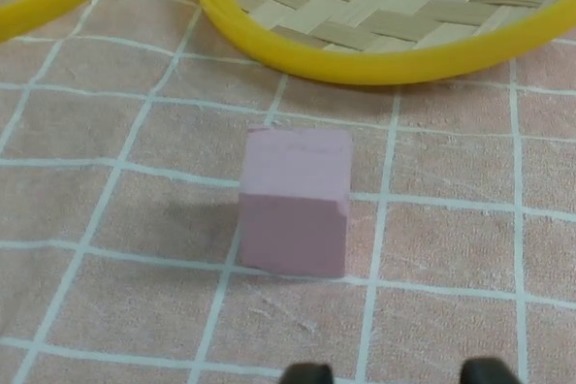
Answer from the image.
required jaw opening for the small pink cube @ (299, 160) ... 1.3 in
